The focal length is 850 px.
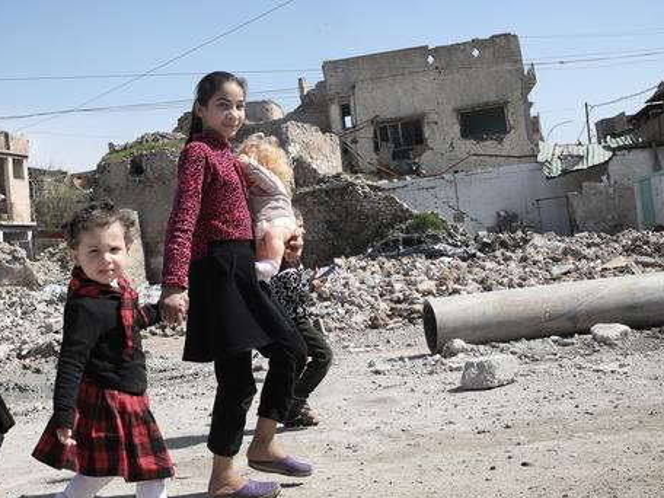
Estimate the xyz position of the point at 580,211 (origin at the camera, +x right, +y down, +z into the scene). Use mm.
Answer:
(7070, -1057, 24722)

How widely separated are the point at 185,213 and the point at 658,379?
10.7ft

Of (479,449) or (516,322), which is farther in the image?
(516,322)

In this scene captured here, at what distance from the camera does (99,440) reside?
263cm

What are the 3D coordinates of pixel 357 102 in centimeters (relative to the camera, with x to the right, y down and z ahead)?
(98, -572, 3334)

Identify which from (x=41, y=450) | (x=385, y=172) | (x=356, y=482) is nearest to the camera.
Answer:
(x=41, y=450)

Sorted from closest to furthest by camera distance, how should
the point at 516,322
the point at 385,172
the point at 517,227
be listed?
the point at 516,322, the point at 517,227, the point at 385,172

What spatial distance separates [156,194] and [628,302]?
46.3 feet

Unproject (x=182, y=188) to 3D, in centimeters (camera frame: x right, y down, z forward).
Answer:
(-57, -23, 319)

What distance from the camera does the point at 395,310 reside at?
1035cm

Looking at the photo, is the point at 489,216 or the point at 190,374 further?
the point at 489,216

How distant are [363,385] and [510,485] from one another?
9.14ft

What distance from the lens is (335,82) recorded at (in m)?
34.2

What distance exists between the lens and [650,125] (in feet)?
146

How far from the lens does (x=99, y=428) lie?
8.67 ft

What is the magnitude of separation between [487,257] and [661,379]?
10.4 meters

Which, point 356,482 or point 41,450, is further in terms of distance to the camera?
point 356,482

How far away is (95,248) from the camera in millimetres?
2714

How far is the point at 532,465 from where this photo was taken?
11.3ft

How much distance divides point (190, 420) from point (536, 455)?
2476mm

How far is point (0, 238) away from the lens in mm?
35238

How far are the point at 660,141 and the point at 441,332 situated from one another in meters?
22.0

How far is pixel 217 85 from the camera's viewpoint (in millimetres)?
3342
